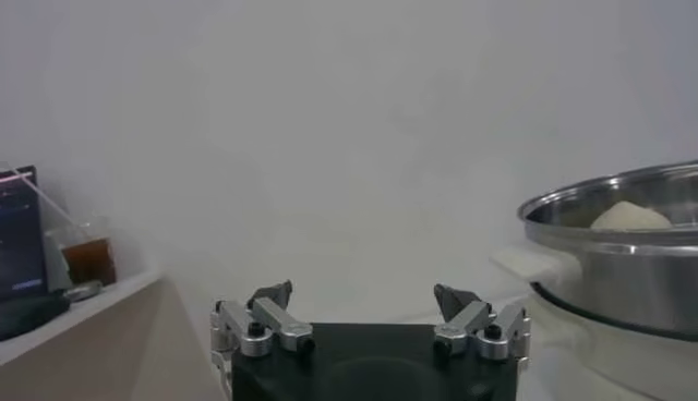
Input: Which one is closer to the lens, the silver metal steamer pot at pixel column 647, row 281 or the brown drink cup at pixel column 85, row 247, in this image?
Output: The silver metal steamer pot
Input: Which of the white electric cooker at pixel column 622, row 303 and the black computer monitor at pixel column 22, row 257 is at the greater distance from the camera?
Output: The black computer monitor
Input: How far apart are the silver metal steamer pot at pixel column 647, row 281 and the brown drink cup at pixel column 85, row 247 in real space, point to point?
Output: Roughly 78.1 cm
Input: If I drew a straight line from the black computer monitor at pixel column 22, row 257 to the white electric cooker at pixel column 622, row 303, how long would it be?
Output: Roughly 90.7 cm
